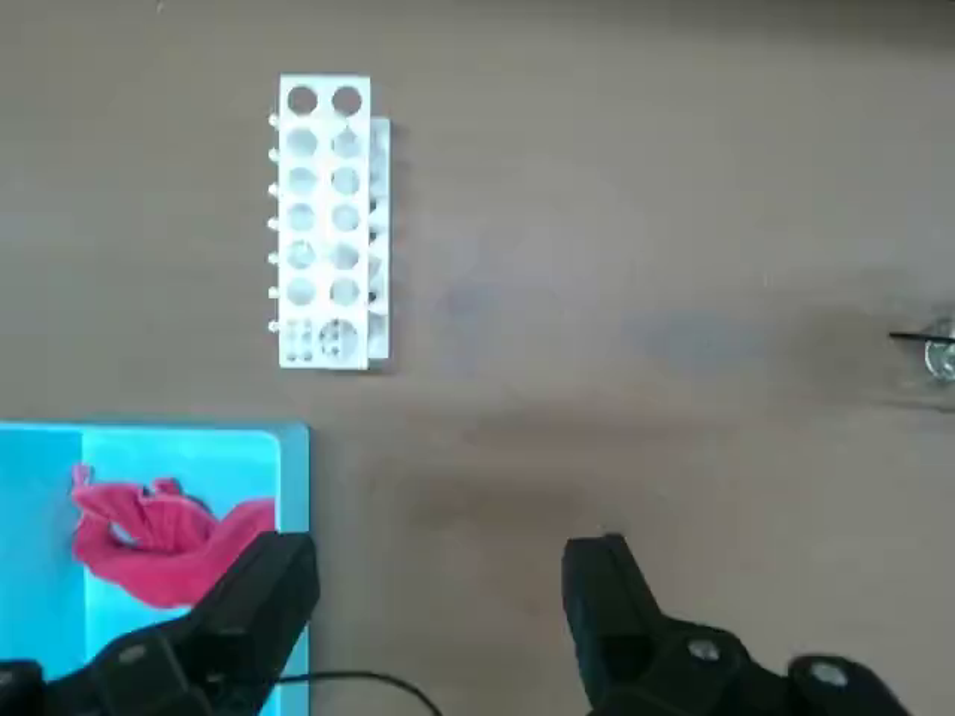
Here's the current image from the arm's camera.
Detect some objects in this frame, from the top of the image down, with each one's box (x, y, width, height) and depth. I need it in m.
- blue plastic bin: [0, 424, 309, 292], 0.529 m
- pink cloth: [72, 465, 203, 142], 0.536 m

